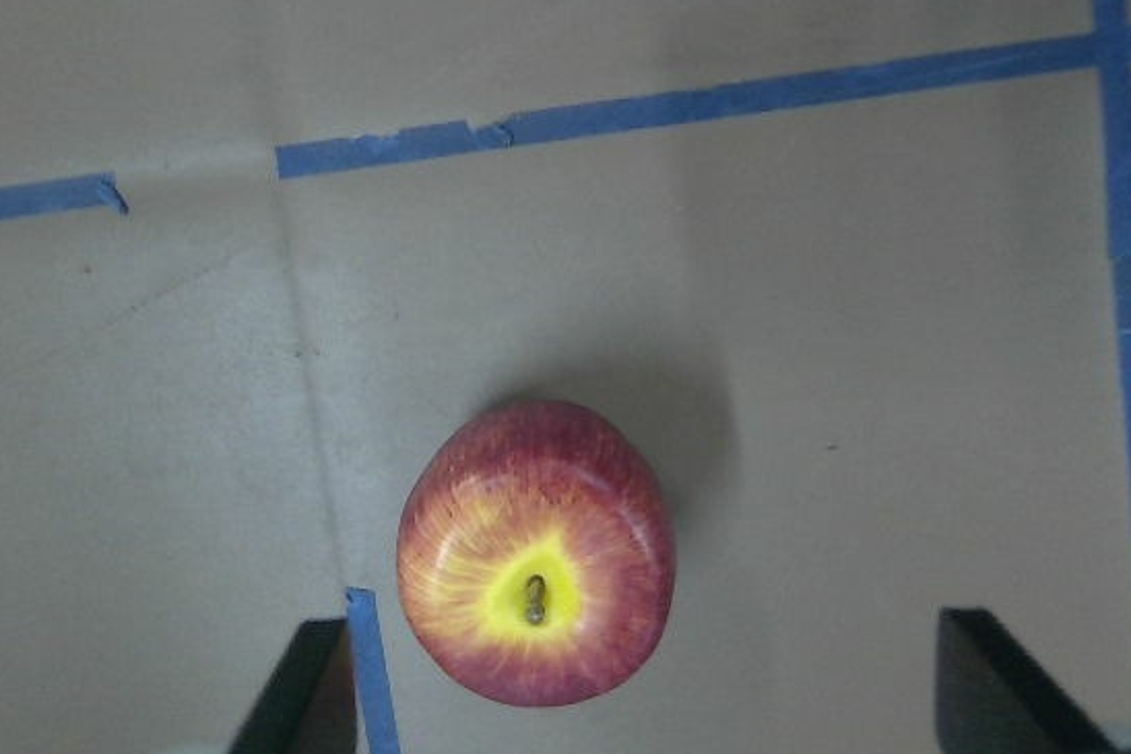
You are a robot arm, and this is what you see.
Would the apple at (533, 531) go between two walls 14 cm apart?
Yes.

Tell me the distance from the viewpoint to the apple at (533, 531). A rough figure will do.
Approximately 24 cm.

